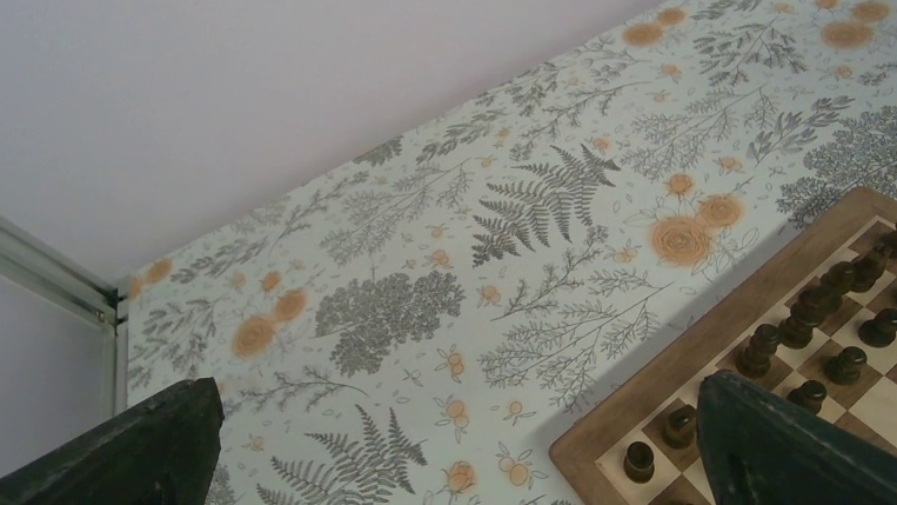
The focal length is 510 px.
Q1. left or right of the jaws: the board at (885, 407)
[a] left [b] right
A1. b

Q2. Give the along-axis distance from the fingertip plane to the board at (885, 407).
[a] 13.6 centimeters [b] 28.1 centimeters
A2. a

